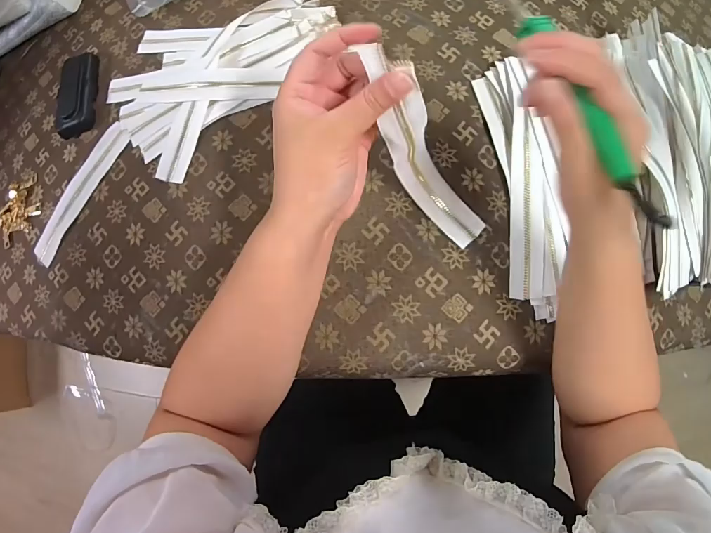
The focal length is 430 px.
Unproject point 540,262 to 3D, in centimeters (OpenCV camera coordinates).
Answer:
(16.5, -0.1, 36.1)

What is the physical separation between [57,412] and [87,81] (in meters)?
1.24

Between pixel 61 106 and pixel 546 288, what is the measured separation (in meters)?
0.54

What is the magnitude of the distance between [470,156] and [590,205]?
0.590 feet

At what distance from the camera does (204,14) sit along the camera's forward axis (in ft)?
1.35

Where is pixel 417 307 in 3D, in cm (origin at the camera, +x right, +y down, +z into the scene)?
(5.4, 3.6, 36.9)

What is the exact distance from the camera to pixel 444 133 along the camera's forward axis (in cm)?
38.4

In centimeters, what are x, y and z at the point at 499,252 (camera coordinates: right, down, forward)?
(13.0, -1.1, 37.3)

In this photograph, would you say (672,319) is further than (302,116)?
Yes

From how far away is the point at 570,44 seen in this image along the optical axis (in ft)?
0.63

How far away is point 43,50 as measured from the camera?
42.3 centimetres

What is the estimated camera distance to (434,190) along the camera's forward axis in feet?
1.16

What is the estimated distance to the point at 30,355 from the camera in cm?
113.4

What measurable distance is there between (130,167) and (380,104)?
0.30 meters

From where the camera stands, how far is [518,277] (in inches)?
14.47

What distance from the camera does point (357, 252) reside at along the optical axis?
0.38 metres

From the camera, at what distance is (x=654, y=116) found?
330mm

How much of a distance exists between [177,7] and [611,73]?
18.34 inches

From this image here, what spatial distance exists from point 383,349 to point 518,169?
7.93 inches
